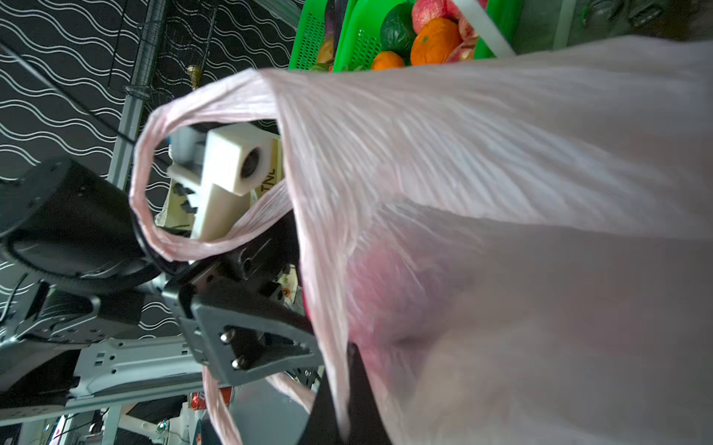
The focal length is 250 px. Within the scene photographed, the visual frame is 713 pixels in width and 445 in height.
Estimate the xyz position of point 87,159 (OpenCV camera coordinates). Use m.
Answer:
(-0.549, -0.114, 0.532)

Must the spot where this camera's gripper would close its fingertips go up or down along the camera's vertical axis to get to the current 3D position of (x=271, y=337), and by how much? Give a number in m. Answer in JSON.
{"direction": "down", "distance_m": 0.023}

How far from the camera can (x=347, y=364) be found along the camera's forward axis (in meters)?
0.08

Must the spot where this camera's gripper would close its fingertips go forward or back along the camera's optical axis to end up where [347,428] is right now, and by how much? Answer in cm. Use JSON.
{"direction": "back", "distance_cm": 3.4}

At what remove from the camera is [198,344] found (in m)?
0.15

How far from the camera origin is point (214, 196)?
5.57 inches

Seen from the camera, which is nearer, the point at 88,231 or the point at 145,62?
the point at 88,231

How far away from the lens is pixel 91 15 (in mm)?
508

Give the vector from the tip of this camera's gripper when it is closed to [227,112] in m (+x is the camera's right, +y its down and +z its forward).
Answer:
(-0.048, -0.091, 0.010)

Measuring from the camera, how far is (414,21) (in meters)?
0.35

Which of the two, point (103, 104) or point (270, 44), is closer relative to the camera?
point (103, 104)

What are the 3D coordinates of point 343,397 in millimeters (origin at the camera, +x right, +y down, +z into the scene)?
(0, 46, 67)

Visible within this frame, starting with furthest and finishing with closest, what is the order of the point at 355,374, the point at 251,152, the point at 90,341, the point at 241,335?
1. the point at 90,341
2. the point at 241,335
3. the point at 251,152
4. the point at 355,374

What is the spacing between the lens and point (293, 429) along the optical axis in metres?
0.49

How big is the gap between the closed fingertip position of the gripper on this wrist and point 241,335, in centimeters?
8.5

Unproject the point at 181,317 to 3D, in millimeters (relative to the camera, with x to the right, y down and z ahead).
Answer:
(-97, 57, 149)

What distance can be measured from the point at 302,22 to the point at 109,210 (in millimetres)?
653

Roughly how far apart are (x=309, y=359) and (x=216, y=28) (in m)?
0.78

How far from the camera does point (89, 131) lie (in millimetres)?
528

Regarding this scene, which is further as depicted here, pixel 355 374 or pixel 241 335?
pixel 241 335

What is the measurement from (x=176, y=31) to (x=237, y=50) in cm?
13.7

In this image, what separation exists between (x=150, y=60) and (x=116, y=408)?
2.865ft

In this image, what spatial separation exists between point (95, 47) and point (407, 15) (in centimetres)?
62.9

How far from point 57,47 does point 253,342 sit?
2.348 feet

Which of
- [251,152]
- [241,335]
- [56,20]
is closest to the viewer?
[251,152]

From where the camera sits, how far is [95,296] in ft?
0.61

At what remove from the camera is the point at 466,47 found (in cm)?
27.4
